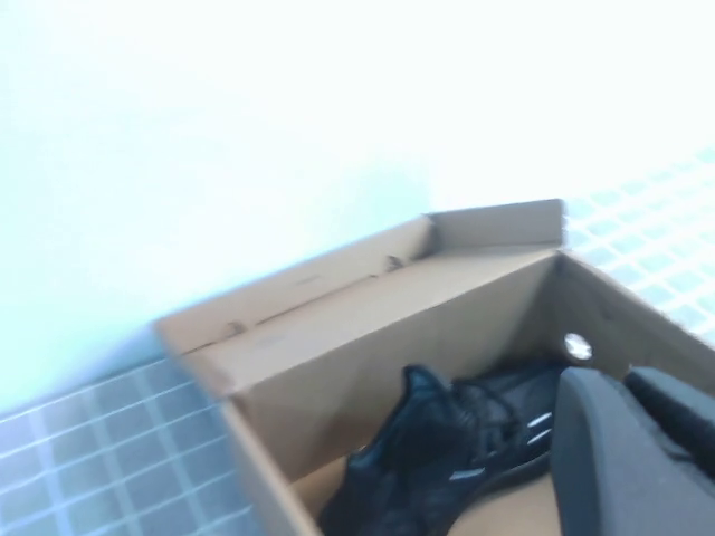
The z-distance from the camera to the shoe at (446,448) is 469 millimeters.
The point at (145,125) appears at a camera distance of 524 millimeters.
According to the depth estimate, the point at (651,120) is 844 millimeters from the camera.
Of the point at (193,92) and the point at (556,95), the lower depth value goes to the point at (193,92).
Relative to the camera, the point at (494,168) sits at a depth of 753 millimeters.
